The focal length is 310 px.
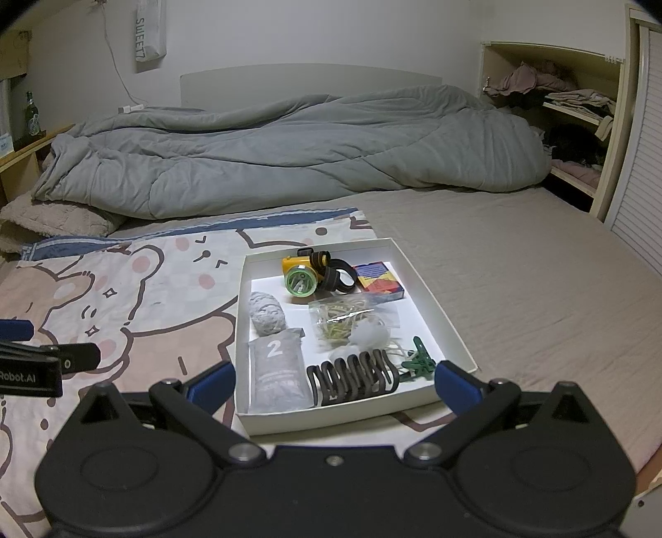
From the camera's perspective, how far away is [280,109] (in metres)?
0.989

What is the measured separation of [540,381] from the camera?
366 millimetres

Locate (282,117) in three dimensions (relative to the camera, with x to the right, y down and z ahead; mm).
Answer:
(-202, -622, 1001)

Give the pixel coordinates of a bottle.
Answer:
(31, 114)

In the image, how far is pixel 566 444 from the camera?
0.047 meters

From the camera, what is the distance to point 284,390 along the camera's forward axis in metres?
0.331

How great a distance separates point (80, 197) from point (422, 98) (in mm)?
1231

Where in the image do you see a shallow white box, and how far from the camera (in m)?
(447, 327), 0.385 m

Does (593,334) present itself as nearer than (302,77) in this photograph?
Yes

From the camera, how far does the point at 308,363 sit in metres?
0.390

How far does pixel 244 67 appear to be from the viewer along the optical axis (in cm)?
97.5

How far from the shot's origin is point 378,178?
2.816ft

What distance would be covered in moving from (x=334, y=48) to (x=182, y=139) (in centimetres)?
74.3

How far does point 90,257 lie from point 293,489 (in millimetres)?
786

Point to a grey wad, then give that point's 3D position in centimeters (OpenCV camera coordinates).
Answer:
(267, 313), at (-9.6, 3.6, 41.3)

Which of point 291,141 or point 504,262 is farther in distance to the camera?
point 291,141

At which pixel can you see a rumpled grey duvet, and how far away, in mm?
[290,149], 799 mm

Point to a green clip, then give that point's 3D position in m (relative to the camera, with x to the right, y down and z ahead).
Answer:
(418,364), at (0.099, 0.095, 0.359)

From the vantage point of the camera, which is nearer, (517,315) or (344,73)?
(517,315)

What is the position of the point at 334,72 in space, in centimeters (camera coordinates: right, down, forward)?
(-1.5, -89.8, 106.5)

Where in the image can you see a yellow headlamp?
[300, 273]

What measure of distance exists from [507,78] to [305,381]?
1514 mm

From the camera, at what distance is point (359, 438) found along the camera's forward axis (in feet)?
1.022
